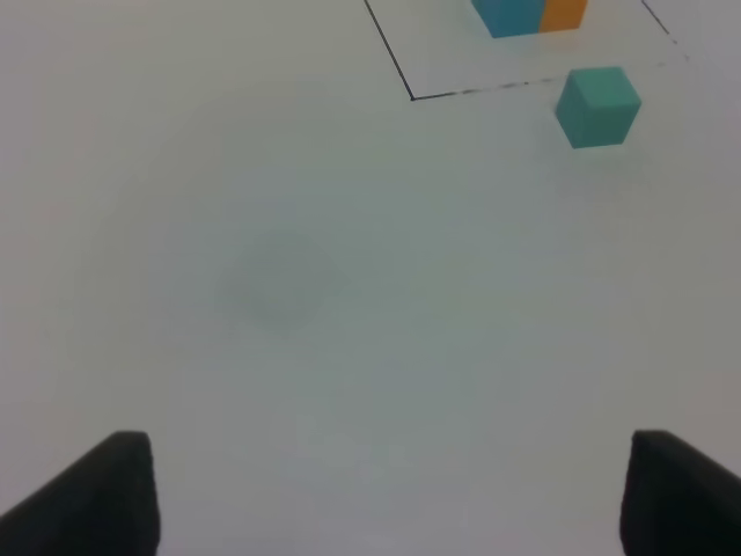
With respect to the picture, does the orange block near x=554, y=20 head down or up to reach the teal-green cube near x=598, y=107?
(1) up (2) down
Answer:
(2) down
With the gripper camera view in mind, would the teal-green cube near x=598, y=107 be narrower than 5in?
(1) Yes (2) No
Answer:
(1) Yes
